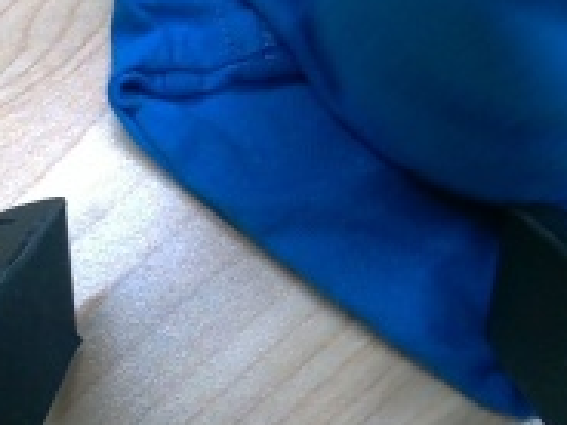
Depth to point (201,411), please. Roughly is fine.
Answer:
0.10 metres
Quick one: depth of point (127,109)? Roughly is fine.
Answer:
0.12 metres
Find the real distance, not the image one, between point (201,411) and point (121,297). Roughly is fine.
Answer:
0.02 metres
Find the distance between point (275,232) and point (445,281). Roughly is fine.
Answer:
0.03 metres
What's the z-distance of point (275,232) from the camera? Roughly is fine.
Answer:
0.11 metres
